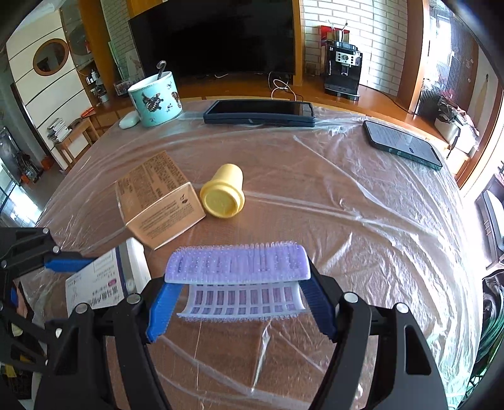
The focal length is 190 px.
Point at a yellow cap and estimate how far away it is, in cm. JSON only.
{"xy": [223, 198], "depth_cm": 15.0}
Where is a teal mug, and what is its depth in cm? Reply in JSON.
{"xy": [156, 100], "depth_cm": 25.7}
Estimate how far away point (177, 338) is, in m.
0.11
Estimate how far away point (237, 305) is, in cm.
9.4
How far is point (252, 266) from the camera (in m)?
0.09
